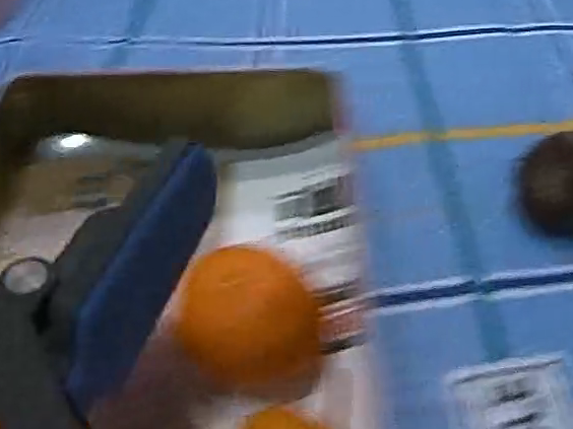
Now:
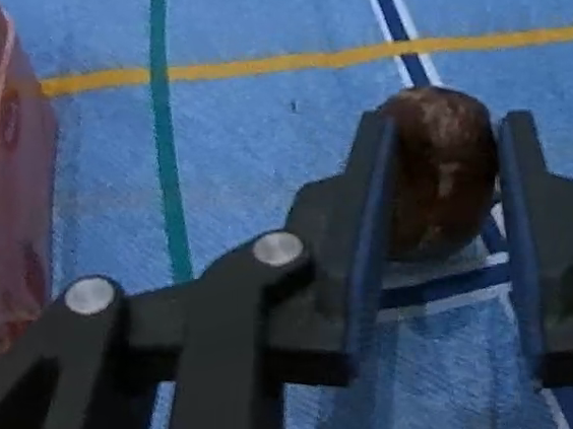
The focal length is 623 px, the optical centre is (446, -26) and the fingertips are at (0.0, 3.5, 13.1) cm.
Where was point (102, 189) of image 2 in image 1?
[402, 208]
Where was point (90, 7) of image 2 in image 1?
[368, 91]
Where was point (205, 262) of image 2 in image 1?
[490, 251]
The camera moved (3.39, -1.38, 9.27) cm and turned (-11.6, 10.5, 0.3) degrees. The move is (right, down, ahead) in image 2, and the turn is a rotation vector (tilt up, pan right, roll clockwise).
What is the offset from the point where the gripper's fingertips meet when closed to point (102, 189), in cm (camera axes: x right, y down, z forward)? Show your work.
Match in image 1: (402, 208)
Lens distortion: too large to triangulate
Estimated depth ~ 14.2 cm
Right of the camera ~ -9.3 cm
Down from the camera ~ 5.8 cm
Offset = (right, down, depth) - fingertips = (-9.3, 5.8, 14.2) - (0.0, 3.5, 13.1) = (-9.3, 2.3, 1.1) cm
If I closed now, would that point be between the fingertips? no
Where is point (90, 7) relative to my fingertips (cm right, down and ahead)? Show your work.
Match in image 1: (368, 91)
Lens distortion: too large to triangulate
Estimated depth ~ 19.0 cm
Right of the camera ~ -12.3 cm
Down from the camera ~ 1.1 cm
Offset = (right, down, depth) - fingertips = (-12.3, 1.1, 19.0) - (0.0, 3.5, 13.1) = (-12.3, -2.4, 5.9) cm
If I closed now, would that point be between the fingertips? no
